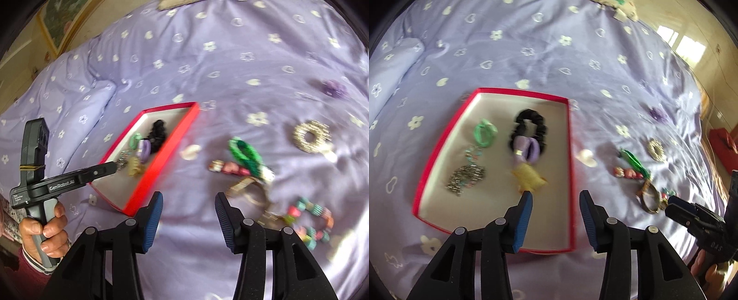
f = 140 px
sensor-to-spot at (99, 255) distance: 5 centimetres
the spot at (214, 148) depth estimate: 24 centimetres
greater camera distance (the spot at (180, 221), the spot at (224, 157)): the spot at (224, 157)
range to the spot at (254, 95): 28 centimetres
closest to lens, the spot at (258, 131) or the spot at (269, 257): the spot at (269, 257)
